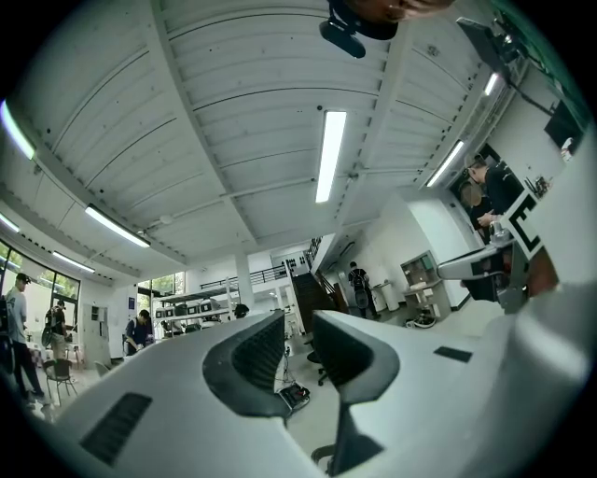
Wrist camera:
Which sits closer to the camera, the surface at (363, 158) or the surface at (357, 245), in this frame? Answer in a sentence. Of the surface at (363, 158) and the surface at (357, 245), the camera is closer to the surface at (363, 158).
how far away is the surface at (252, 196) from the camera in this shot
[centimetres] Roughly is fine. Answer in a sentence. From the lens, the surface at (252, 196) is about 209 cm away.
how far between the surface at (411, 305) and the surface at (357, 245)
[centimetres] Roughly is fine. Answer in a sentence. The distance separating the surface at (411, 305) and the surface at (357, 245) is roughly 279 cm.
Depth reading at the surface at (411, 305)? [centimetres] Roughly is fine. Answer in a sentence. The picture puts the surface at (411, 305) at a depth of 247 cm.
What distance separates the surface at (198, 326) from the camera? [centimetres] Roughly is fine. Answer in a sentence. The surface at (198, 326) appears at a camera distance of 211 cm.
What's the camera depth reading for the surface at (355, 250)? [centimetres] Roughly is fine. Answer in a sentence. From the lens, the surface at (355, 250) is about 509 cm away.
